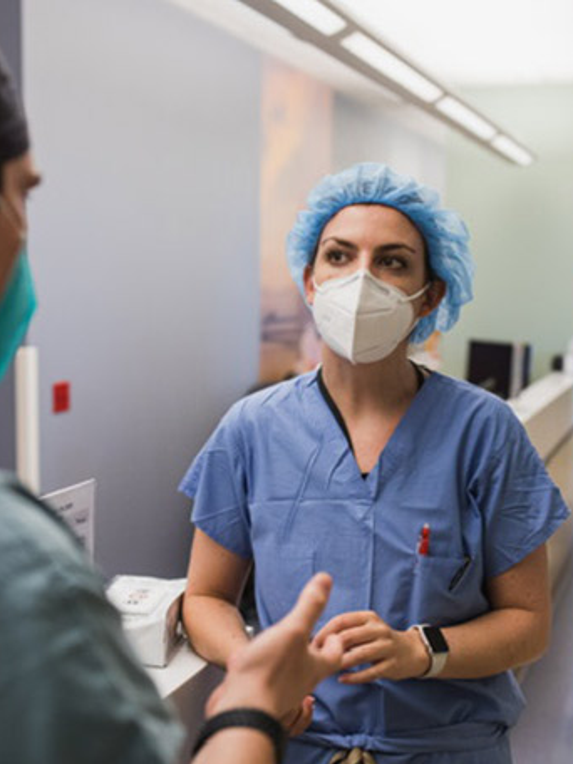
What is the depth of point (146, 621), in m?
1.594
